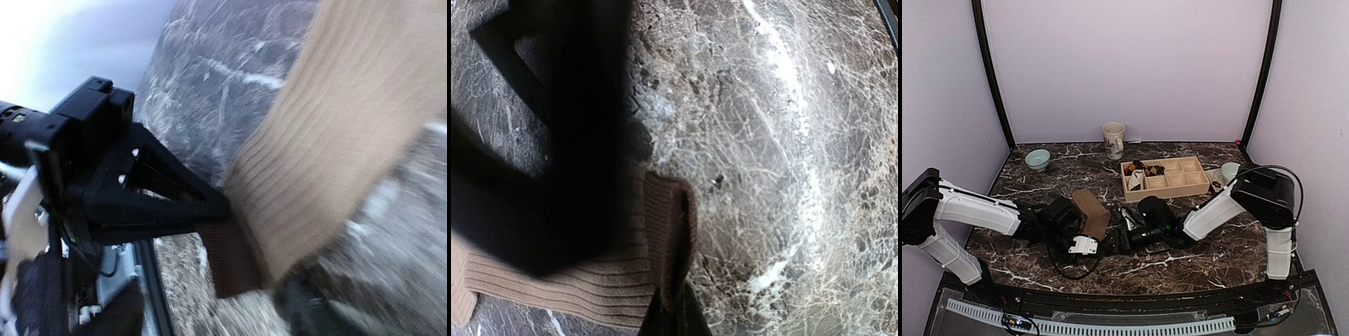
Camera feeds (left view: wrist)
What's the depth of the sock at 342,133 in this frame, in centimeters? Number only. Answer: 9.3
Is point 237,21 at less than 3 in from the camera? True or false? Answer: false
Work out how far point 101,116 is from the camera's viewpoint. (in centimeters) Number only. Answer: 11.3
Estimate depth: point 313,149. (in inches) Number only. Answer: 4.1
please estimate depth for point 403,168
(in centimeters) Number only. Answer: 6.8
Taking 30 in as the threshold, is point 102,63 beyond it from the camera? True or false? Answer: false
